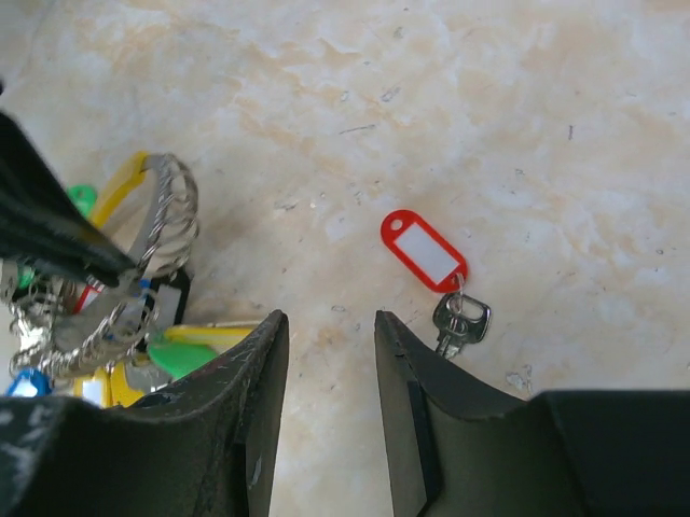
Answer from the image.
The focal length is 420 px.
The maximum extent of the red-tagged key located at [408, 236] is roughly 0.047 m.
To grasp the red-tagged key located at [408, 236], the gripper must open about 0.021 m.
